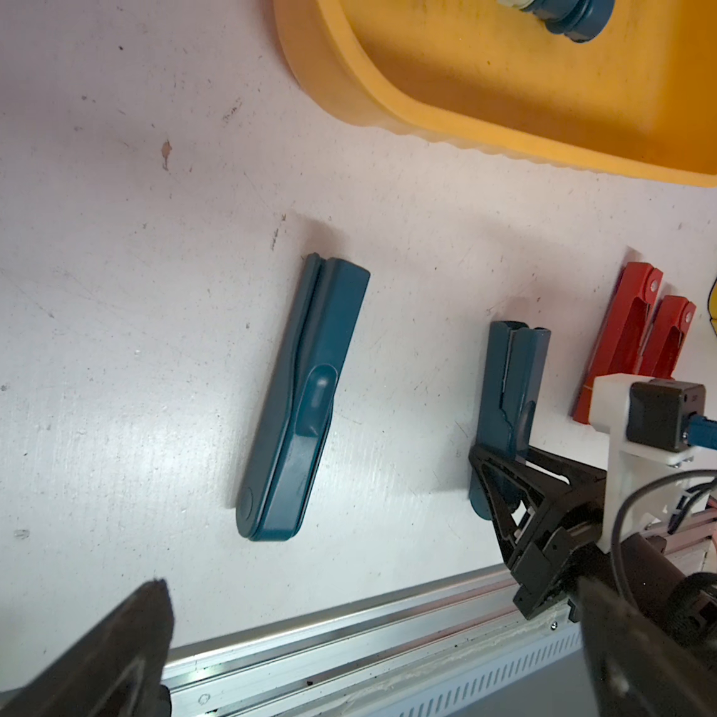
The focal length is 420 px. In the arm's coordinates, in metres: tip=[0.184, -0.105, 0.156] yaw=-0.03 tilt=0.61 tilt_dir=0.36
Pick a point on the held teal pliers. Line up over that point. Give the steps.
Held teal pliers: pixel (514, 364)
Spot straight below the gripper: (213, 411)
Gap right in the picture ≈ 0.196 m
Gap up in the picture ≈ 0.002 m
Picture right, in the arm's axes = (cos(yaw), sin(yaw)) = (cos(-0.03), sin(-0.03)) = (1.000, -0.030)
Picture up, in the arm's axes = (-sin(yaw), cos(yaw)) = (0.030, 1.000)
Move = gap right × picture right + gap up × picture up = 0.196 × (1.000, -0.030) + 0.002 × (0.030, 1.000) = (0.196, -0.004) m
Goal = tip + move = (0.184, -0.105) + (0.196, -0.004) = (0.380, -0.109) m
Length of the move = √(0.196² + (-0.004)²) = 0.196 m
Lined up already (within 0.02 m)? 0.196 ≥ 0.02, so no
